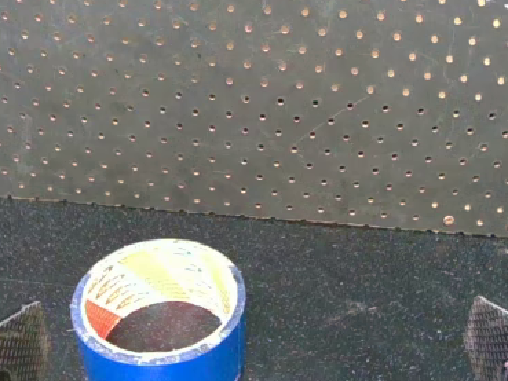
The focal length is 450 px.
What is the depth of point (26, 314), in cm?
8.8
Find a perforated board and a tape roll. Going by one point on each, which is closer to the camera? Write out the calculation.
Perforated board: at (417, 73), depth ~ 31.4 cm
Tape roll: at (160, 271), depth ~ 27.6 cm
Compare the depths: 27.6 < 31.4
Answer: tape roll
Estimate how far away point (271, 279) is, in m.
0.321
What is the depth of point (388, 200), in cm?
36.1
